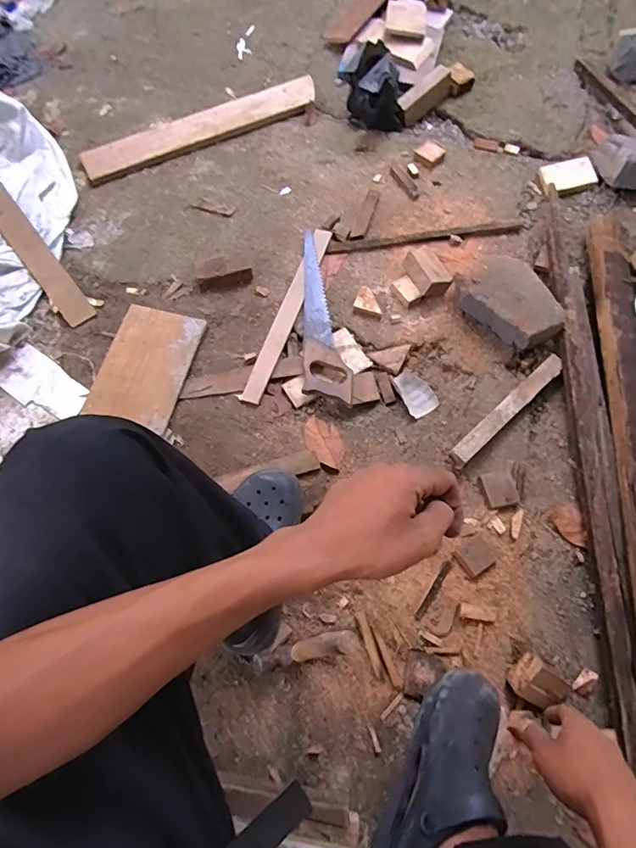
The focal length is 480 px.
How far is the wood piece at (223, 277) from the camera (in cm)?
103.7
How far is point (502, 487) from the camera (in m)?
0.82
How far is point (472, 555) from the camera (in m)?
0.77
